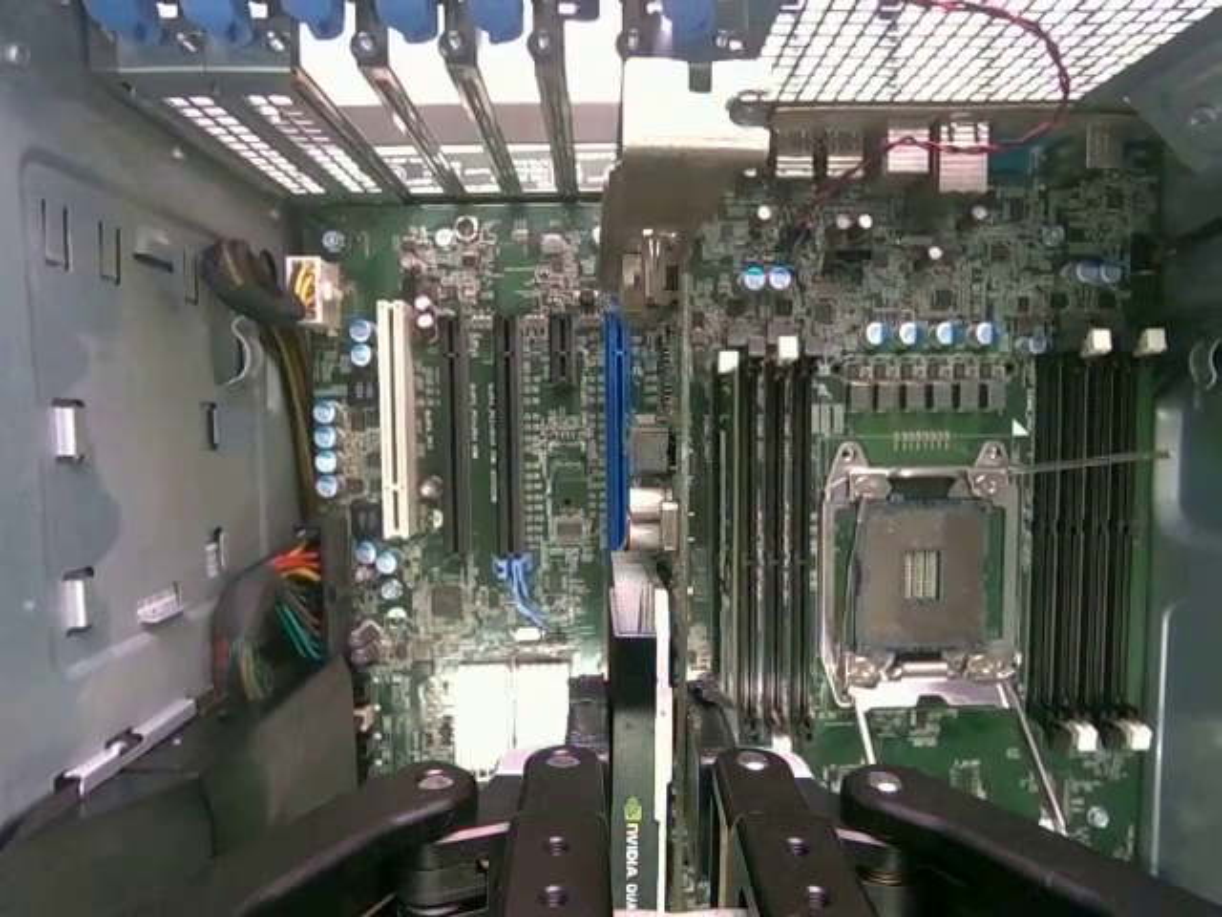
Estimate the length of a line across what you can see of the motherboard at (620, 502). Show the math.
Physical size: about 31.6 cm
Opposite edges: (326, 506), (1147, 497)
Size in the image = sqrt((1147 - 326)^2 + (506 - 497)^2) = 821 px
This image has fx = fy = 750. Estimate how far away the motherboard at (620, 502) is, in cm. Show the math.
Depth = focal length * physical size / size in the image = 750 * 31.6 / 821 = 28.9 cm
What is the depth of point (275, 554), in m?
0.247
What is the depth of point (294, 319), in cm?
24.0
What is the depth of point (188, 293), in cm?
21.4
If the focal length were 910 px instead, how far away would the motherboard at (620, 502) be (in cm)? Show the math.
Depth = focal length * physical size / size in the image = 910 * 31.6 / 821 = 35.0 cm
